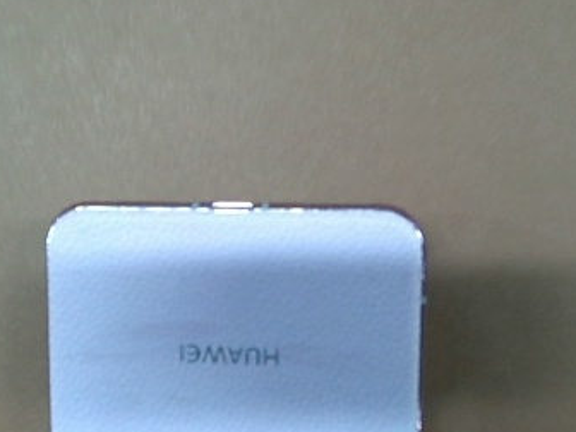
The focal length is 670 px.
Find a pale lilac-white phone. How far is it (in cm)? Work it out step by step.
Location: (235, 340)
Endpoints: (53, 407), (419, 416)
Span in the image = √((419 - 53)² + (416 - 407)²) = 366 px
Real span ≈ 7.3 cm
Depth = focal length × real span / span in the image = 670 × 7.3 / 366 = 13.4 cm
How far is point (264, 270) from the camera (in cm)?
12.8
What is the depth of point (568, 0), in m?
0.152
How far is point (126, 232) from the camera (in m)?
0.129
